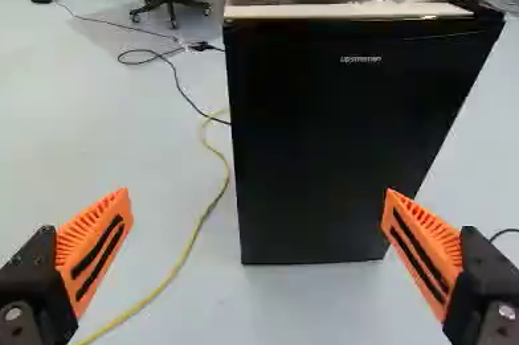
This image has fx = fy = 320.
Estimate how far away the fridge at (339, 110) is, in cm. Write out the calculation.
Actual size: about 44.6 cm
Endpoints: (231, 113), (461, 107)
Size in pixels = sqrt((461 - 231)^2 + (113 - 107)^2) = 230 px
Distance from the camera = focal length * actual size / size in pixels = 320 * 44.6 / 230 = 62.1 cm
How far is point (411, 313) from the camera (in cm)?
87.9
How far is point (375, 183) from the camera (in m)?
0.750
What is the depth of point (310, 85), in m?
0.567
